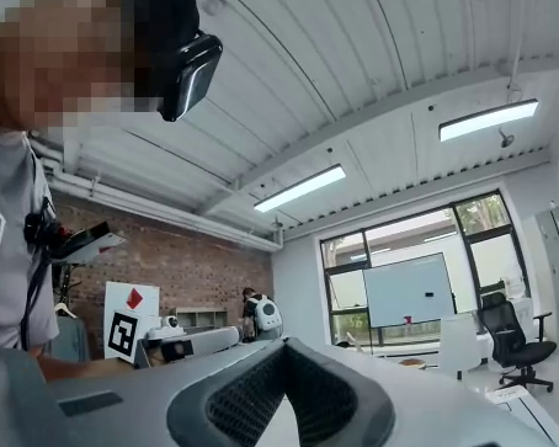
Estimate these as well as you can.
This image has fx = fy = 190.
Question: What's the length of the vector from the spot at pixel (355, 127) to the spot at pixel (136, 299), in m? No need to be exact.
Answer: About 2.6 m.

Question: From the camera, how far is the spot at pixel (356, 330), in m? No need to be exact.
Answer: About 2.9 m.

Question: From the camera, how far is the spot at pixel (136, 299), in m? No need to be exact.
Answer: About 1.4 m.

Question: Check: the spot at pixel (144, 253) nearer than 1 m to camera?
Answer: No.

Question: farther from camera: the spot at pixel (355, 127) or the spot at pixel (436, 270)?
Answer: The spot at pixel (436, 270).

